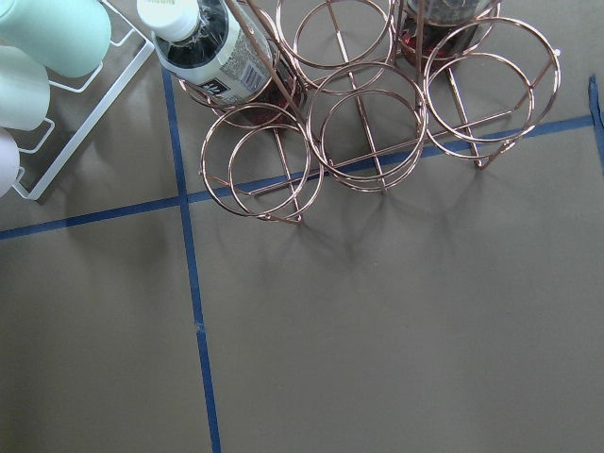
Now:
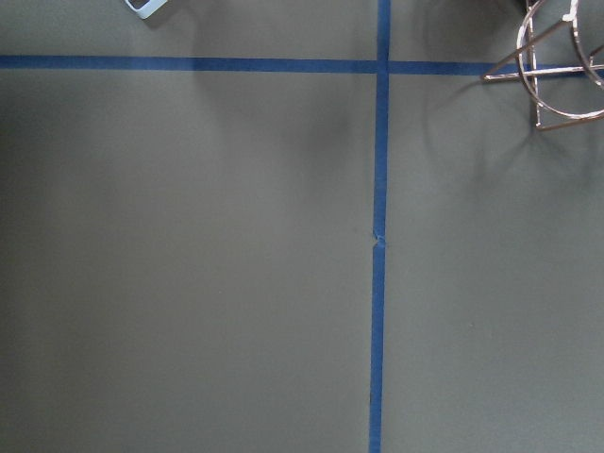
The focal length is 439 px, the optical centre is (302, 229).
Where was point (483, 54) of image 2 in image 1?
[251, 175]
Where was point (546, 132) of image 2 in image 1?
[308, 223]
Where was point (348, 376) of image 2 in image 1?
[194, 438]
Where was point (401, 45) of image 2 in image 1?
[193, 182]
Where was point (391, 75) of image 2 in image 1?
[189, 204]
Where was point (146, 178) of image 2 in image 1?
[46, 304]
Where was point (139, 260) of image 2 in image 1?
[47, 362]
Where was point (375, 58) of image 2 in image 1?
[177, 194]
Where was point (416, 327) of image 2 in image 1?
[238, 393]
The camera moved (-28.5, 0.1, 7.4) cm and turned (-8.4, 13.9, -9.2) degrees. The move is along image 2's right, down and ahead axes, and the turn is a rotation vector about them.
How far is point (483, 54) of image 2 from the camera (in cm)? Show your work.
In image 1: (251, 175)
Lens distortion: small
With the camera's turn undone = (251, 175) rotated by (8.4, -13.9, 9.2) degrees = (150, 85)
Disparity in x = 150 - 483 = -333 px
Pixels from centre = 150 - 302 = -152 px
Depth = (focal length * move right - pixels from centre * move ahead) / disparity = (439 * (-28.5) - (-152) * 7.4) / (-333) = (-12511.5 - (-1124.8)) / (-333) = -11386.7 / (-333) = 34.2 cm
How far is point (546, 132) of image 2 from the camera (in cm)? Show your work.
In image 1: (308, 223)
Lens distortion: small
With the camera's turn undone = (308, 223) rotated by (8.4, -13.9, 9.2) degrees = (206, 149)
Disparity in x = 206 - 546 = -340 px
Pixels from centre = 206 - 302 = -96 px
Depth = (focal length * move right - pixels from centre * move ahead) / disparity = (439 * (-28.5) - (-96) * 7.4) / (-340) = (-12511.5 - (-710.4)) / (-340) = -11801.1 / (-340) = 34.7 cm
